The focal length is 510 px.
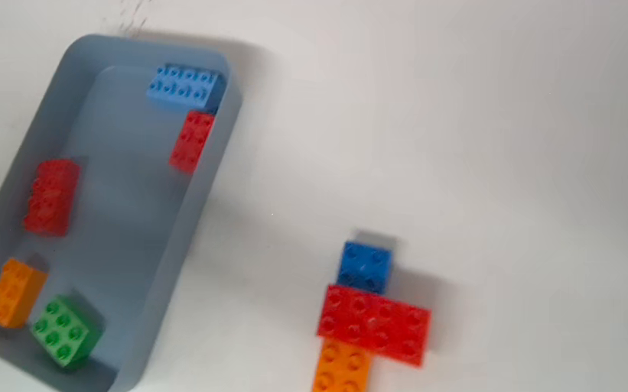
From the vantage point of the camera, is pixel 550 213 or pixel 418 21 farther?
pixel 418 21

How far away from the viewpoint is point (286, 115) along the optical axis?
42.5 cm

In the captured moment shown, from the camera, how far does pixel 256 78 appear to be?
443 mm

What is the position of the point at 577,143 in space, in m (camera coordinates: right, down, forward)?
(0.170, -0.034, 0.363)

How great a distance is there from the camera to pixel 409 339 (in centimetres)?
31.7

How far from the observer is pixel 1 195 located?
1.394 ft

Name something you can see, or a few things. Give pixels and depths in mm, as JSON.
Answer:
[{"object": "blue square plastic brick", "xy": [364, 266], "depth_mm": 349}, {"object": "white counter", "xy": [620, 109], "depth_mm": 364}, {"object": "red oblong brick", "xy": [373, 325], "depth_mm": 324}, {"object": "orange square brick", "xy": [343, 374], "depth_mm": 333}, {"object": "blue-grey tray", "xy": [121, 209], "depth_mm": 432}]

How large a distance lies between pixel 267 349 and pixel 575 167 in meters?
0.234

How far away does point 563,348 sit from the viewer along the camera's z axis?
0.328 metres

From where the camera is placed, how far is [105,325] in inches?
15.78

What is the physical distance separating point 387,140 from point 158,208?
0.637 feet

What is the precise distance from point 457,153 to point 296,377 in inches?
7.22

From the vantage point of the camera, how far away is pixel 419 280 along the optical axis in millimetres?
359

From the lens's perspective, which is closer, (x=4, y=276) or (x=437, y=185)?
(x=437, y=185)

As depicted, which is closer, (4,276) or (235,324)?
(235,324)

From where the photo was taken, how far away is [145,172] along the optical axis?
439mm

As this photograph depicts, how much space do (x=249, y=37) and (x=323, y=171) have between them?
0.482 feet

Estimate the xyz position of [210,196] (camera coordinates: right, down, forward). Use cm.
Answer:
(-8.7, -0.1, 41.7)
